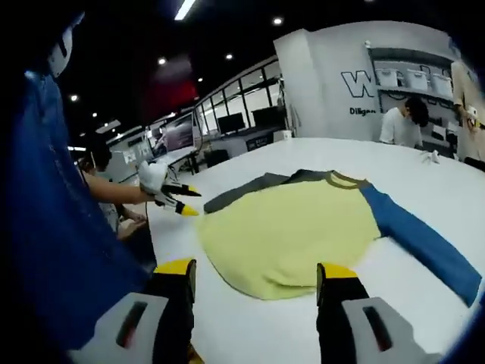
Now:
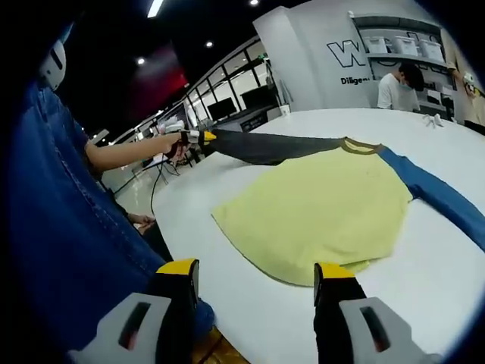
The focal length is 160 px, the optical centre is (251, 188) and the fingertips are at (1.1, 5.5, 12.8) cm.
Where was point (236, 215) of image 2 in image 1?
[214, 230]
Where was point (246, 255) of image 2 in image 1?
[214, 265]
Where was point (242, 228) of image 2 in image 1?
[215, 242]
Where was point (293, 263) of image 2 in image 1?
[250, 278]
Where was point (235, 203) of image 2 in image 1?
[216, 219]
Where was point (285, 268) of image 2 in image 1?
[242, 280]
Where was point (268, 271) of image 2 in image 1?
[229, 281]
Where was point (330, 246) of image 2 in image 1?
[279, 269]
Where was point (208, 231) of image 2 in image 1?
[188, 240]
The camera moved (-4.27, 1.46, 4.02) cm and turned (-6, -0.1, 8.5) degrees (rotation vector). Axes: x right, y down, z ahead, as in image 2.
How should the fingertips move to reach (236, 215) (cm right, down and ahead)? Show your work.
Match in image 1: (214, 230)
Lens distortion: too large to triangulate
Estimated depth ≈ 33.8 cm
Right of the camera = (x − centre x) × depth ÷ focal length = (236 − 251) × 33.8 ÷ 160 = -3.2 cm
Down from the camera = (y − centre y) × depth ÷ focal length = (215 − 188) × 33.8 ÷ 160 = 5.7 cm
Offset = (right, down, depth) − fingertips = (-3.2, 5.7, 33.8) − (1.1, 5.5, 12.8) = (-4.3, 0.2, 21.0) cm
Would closing now pinch that exact spot? no
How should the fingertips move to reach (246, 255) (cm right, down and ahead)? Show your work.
Match in image 1: (214, 265)
Lens distortion: too large to triangulate
Estimated depth ≈ 24.2 cm
Right of the camera ≈ -0.7 cm
Down from the camera ≈ 10.8 cm
Offset = (right, down, depth) − fingertips = (-0.7, 10.8, 24.2) − (1.1, 5.5, 12.8) = (-1.8, 5.3, 11.4) cm
Would closing now pinch that exact spot? no
